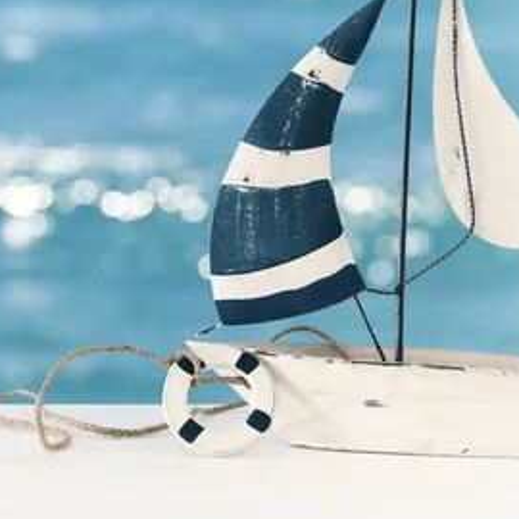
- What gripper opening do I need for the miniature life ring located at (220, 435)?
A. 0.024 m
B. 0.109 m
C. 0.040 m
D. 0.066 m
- C
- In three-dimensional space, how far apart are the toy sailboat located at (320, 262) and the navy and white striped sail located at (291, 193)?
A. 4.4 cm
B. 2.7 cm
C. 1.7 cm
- B
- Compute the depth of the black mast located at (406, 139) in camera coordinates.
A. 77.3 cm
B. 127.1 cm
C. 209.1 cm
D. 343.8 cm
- A
